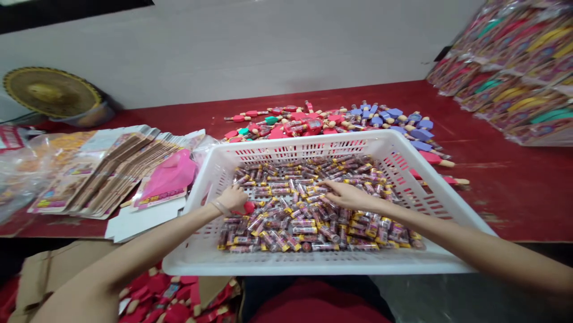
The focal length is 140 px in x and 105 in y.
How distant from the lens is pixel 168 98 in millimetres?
1213

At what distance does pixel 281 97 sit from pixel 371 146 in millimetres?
870

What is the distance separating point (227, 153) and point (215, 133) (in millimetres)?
423

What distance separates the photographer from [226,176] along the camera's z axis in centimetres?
53.5

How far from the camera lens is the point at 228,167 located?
54.2 cm

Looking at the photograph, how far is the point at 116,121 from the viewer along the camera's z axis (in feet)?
3.649

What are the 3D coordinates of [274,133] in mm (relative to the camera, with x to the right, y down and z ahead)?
(-37, -168, 631)

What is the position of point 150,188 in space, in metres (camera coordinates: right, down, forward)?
(-0.549, 0.145, 0.587)

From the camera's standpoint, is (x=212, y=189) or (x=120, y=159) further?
(x=120, y=159)

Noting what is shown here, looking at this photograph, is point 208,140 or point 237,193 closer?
point 237,193

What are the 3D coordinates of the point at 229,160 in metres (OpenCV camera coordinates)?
(-0.203, -0.009, 0.540)

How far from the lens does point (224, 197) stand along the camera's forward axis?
0.360 meters

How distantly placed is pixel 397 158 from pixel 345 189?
252 mm

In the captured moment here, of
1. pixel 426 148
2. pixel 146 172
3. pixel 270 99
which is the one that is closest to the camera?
pixel 426 148

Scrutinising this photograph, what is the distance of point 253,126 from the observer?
734 mm

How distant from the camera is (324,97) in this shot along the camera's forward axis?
999 millimetres

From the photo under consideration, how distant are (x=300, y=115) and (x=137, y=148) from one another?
825 millimetres

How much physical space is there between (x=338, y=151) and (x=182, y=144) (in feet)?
2.574

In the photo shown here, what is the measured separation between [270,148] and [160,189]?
0.509 meters

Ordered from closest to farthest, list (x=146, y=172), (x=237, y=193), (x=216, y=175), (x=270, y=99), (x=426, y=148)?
(x=237, y=193), (x=216, y=175), (x=426, y=148), (x=146, y=172), (x=270, y=99)

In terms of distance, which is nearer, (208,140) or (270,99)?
(208,140)

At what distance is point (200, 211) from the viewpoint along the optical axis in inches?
12.30

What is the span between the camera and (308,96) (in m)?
1.030
